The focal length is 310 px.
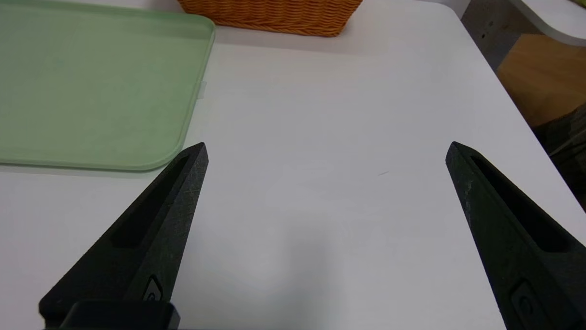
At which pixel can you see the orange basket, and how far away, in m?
[272,11], 0.422 m

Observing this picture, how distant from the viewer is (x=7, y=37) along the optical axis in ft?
1.243

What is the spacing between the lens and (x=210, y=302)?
0.221m

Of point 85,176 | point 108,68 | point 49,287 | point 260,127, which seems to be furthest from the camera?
point 108,68

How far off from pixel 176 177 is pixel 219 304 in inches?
6.12

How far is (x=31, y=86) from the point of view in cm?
33.4

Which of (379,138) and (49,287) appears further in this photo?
(379,138)

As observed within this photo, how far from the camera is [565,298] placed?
0.201ft

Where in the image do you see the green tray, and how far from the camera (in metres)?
(84, 82), 0.346 metres

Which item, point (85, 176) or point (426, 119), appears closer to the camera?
point (85, 176)

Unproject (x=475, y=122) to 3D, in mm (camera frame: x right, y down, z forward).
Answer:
(219, -51, 372)

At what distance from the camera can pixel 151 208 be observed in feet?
0.282

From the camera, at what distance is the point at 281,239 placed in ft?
0.837

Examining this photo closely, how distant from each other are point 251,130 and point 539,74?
211.0 centimetres

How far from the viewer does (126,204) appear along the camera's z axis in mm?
261

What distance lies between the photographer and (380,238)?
0.264 metres

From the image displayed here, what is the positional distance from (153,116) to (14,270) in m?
0.168

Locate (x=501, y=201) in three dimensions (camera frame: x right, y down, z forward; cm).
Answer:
(5.9, 1.0, 8.7)

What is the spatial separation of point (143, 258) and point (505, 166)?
37.1cm
